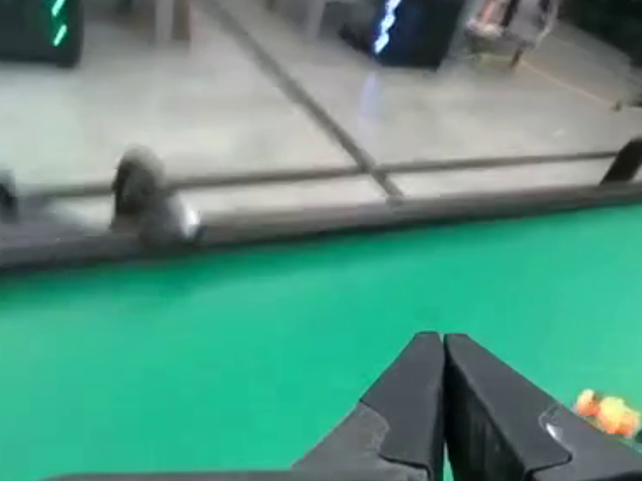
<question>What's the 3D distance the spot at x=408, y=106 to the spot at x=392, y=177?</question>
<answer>around 2.5 feet</answer>
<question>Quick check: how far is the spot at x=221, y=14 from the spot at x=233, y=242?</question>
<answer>around 9.9 feet</answer>
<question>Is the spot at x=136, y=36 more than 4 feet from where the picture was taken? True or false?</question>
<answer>true</answer>
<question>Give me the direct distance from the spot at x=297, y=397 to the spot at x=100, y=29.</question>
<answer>around 8.6 feet</answer>
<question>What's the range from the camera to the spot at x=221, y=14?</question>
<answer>around 10.2 feet</answer>
